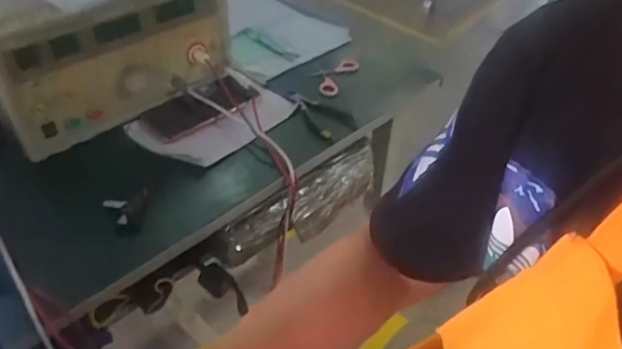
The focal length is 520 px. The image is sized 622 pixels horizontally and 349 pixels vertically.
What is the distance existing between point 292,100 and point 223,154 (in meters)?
0.162

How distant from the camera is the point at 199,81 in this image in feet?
2.832

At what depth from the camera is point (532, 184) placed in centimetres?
24.7

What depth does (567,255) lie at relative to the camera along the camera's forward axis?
218mm

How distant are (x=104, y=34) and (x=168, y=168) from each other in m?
0.227

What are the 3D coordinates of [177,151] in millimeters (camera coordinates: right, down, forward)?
(-177, -30, 691)

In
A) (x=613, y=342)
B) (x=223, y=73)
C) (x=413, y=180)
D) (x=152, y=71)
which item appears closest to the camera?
(x=613, y=342)

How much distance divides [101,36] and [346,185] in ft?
1.428

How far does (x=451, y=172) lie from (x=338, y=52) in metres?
0.699

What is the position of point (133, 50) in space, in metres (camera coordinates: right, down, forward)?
(-0.261, -0.182, 0.766)

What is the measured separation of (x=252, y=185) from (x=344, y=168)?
254mm

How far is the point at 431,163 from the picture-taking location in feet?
1.078

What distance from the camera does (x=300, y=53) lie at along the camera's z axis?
0.942 metres

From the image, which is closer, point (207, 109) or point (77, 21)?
point (77, 21)

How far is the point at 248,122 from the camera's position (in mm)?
752

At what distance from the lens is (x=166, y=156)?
2.230 feet

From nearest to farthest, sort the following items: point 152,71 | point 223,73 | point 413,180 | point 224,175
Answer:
1. point 413,180
2. point 224,175
3. point 152,71
4. point 223,73

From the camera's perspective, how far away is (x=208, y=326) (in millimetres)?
1250

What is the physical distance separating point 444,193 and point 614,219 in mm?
131

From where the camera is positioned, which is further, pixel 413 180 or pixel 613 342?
pixel 413 180

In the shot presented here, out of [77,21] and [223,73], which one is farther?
[223,73]

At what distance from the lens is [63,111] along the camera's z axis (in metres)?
0.682

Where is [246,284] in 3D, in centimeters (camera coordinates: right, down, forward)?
(-18.7, 31.6, 150.1)
